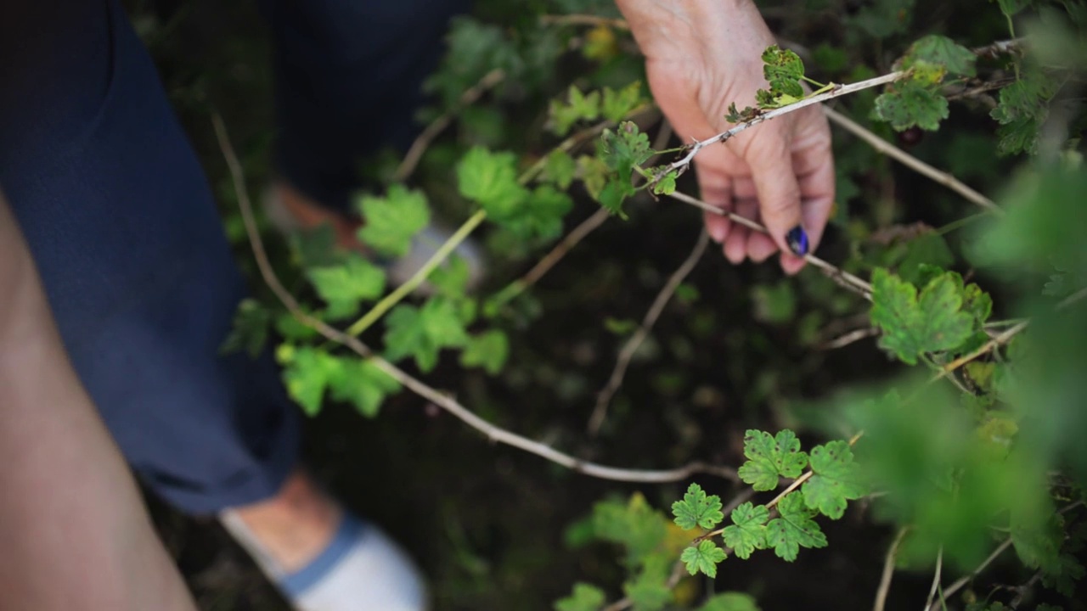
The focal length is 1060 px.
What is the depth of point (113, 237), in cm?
54.0
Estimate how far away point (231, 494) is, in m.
0.700
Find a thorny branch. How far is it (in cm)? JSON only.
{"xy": [425, 389], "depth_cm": 65.1}
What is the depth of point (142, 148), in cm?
54.6
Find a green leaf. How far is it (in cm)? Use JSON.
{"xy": [919, 316], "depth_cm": 47.0}
